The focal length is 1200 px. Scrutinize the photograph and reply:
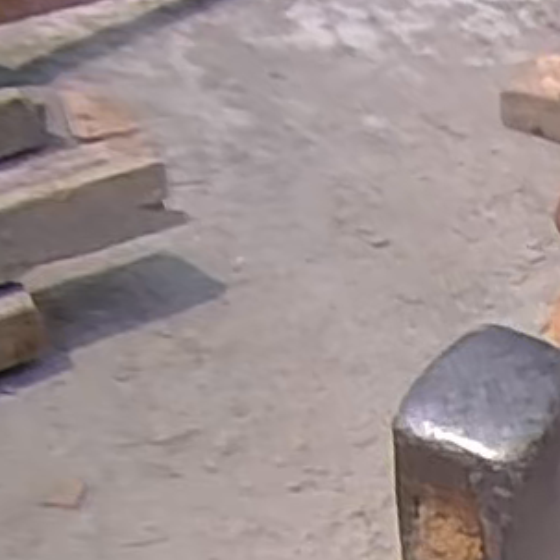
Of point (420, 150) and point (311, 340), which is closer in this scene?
point (311, 340)

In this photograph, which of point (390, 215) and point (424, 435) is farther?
point (390, 215)

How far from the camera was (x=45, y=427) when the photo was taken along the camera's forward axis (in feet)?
1.823

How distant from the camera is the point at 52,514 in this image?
50.5 centimetres

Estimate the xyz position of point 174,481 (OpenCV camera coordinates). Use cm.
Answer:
(-4.6, 8.8, 52.5)

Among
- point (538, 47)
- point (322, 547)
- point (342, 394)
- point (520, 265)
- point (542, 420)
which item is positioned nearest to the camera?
point (542, 420)

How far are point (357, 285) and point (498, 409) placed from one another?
1.471 feet

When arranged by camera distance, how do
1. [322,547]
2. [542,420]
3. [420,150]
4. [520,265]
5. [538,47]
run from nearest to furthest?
[542,420] → [322,547] → [520,265] → [420,150] → [538,47]

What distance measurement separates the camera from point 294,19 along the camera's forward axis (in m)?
0.983

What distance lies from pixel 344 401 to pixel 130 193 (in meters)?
0.146

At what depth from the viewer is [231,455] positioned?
53.8 centimetres

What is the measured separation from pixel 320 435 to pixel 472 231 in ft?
0.714

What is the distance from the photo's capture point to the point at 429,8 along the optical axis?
3.268 feet

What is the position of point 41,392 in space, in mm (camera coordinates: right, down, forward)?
(-111, 54, 576)

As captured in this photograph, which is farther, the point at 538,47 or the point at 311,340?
the point at 538,47

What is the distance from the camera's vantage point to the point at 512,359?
0.687 ft

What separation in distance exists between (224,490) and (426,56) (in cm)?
49.3

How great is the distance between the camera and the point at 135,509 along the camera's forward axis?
1.670 ft

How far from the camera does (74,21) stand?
0.934 meters

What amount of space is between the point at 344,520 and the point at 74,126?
1.324ft

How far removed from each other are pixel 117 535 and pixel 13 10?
0.463 metres

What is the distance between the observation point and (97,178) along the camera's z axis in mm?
597

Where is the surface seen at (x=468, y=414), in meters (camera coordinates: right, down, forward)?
(0.032, 0.023, 0.202)
